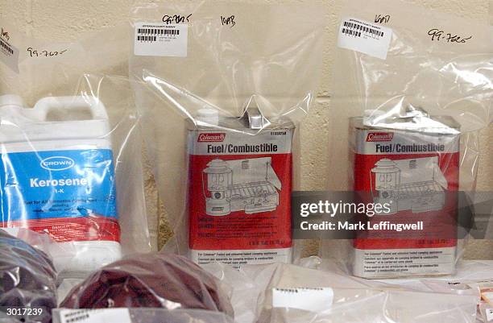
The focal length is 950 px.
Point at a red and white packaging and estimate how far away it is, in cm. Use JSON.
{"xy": [407, 198], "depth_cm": 147.2}
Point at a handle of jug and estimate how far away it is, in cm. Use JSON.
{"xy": [71, 105], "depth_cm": 152.1}
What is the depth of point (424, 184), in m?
1.47
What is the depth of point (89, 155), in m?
1.46
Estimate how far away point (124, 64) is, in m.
1.56
